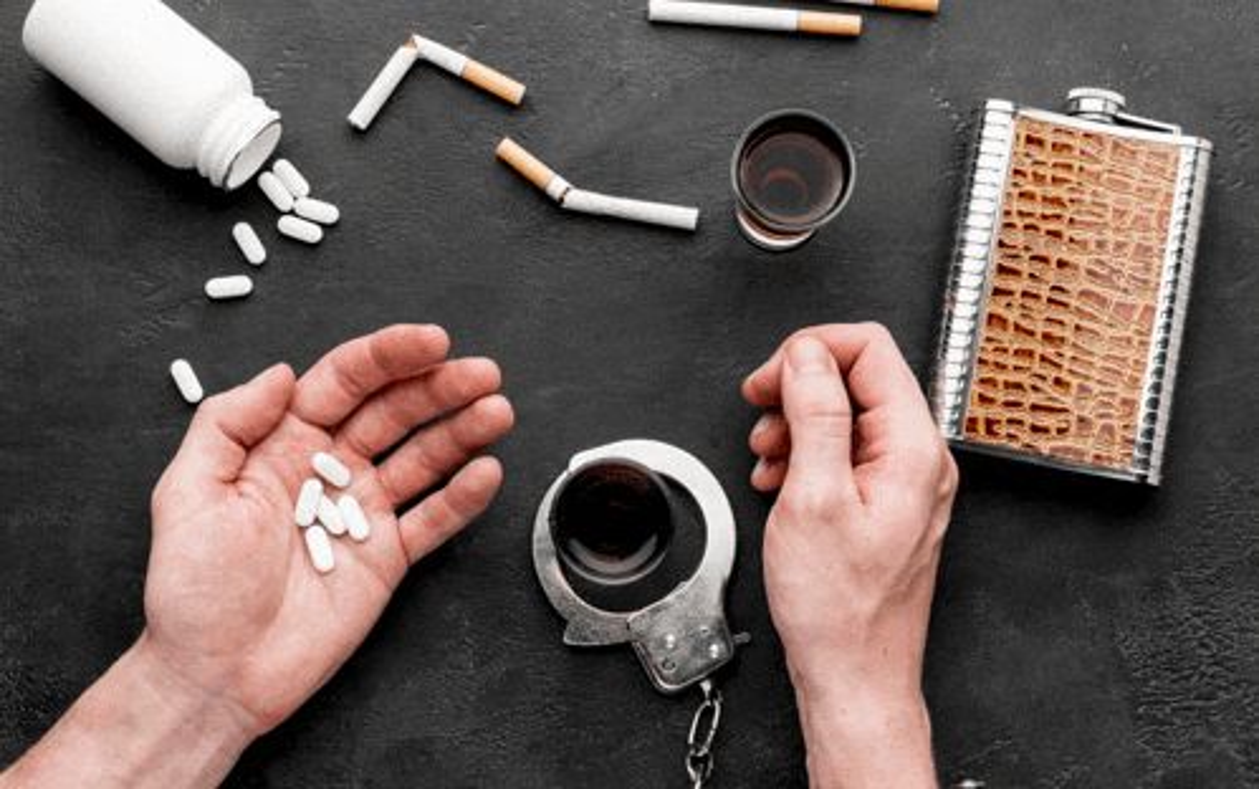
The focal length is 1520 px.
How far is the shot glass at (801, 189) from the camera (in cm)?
57.7
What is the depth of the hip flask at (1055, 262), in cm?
56.1
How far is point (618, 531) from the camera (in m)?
0.576
